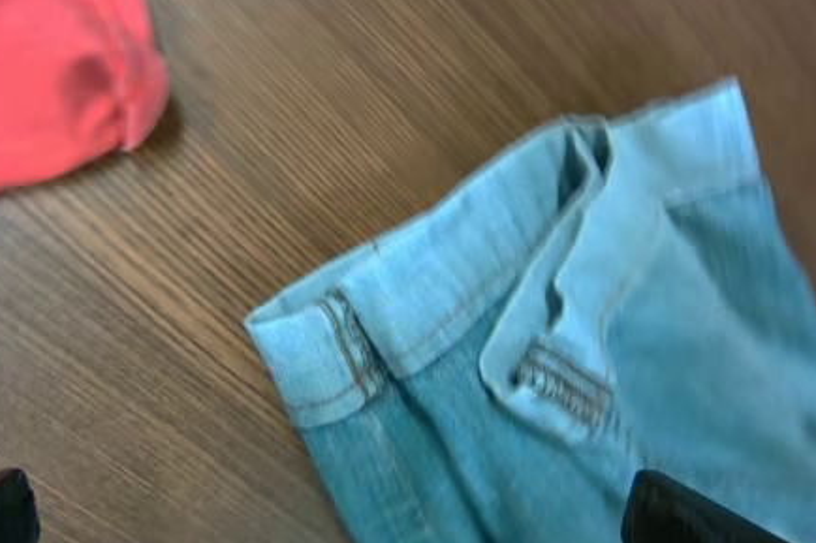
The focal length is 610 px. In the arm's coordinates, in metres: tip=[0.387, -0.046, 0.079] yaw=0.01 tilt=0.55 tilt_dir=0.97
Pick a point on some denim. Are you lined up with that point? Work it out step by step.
Denim: pixel (566, 339)
Where the gripper would land: (231, 393)
Gap right in the image ~ 0.092 m
Gap up in the image ~ 0.018 m
Image right, in the arm's axes = (cos(yaw), sin(yaw)) = (cos(0.01), sin(0.01)) = (1.000, 0.010)
Image up, in the arm's axes = (-sin(yaw), cos(yaw)) = (-0.010, 1.000)
Move = gap right * image right + gap up * image up = 0.092 * (1.000, 0.010) + 0.018 * (-0.010, 1.000) = (0.092, 0.019) m
New position = tip + move = (0.387, -0.046) + (0.092, 0.019) = (0.479, -0.027) m
Length of the move = sqrt(0.092**2 + 0.019**2) = 0.094 m
Lined up (within 0.02 m)? 0.094 >= 0.02, so no
